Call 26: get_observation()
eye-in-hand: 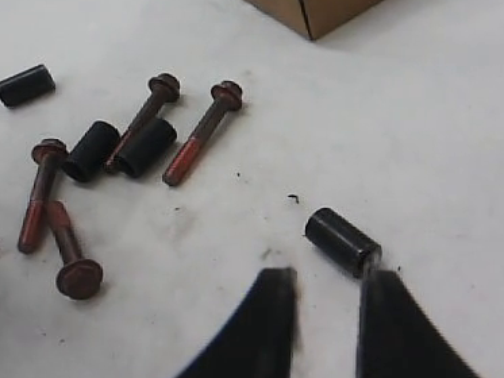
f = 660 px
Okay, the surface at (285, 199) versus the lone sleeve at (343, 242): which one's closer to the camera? lone sleeve at (343, 242)
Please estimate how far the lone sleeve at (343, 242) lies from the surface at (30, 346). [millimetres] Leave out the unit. 149
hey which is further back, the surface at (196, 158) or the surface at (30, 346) surface at (196, 158)
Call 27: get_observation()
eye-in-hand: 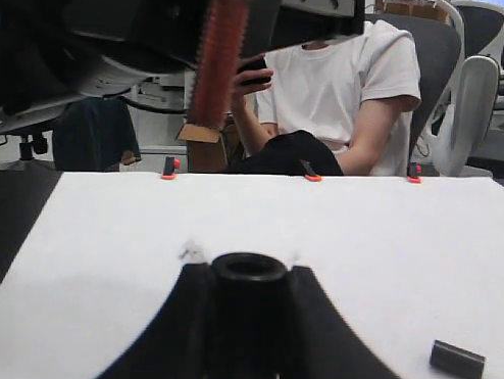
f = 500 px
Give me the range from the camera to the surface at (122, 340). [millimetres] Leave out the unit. 350
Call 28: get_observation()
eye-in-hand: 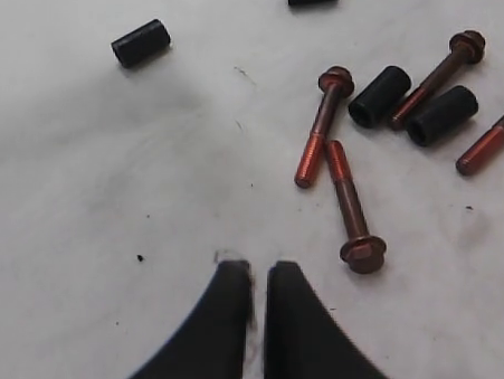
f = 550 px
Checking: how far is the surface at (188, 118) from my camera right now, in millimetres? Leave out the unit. 315
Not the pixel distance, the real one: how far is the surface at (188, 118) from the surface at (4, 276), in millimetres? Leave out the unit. 126
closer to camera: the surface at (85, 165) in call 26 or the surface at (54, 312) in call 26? surface at (54, 312) in call 26
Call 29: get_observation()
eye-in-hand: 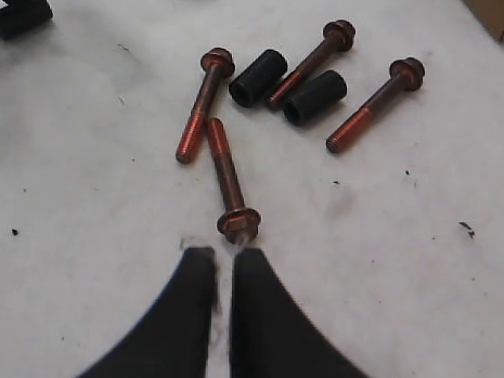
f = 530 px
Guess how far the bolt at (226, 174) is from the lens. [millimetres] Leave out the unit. 259
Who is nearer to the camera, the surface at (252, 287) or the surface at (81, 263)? surface at (252, 287)
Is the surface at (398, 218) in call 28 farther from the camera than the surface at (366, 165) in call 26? no
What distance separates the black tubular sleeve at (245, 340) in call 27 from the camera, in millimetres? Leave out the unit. 101
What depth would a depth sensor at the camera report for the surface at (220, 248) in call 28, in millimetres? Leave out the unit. 265
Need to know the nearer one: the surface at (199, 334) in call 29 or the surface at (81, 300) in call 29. surface at (199, 334) in call 29
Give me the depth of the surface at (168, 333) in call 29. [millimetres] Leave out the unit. 85
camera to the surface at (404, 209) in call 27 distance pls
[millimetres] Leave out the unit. 600
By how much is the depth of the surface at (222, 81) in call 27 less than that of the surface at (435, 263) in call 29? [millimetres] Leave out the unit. 141
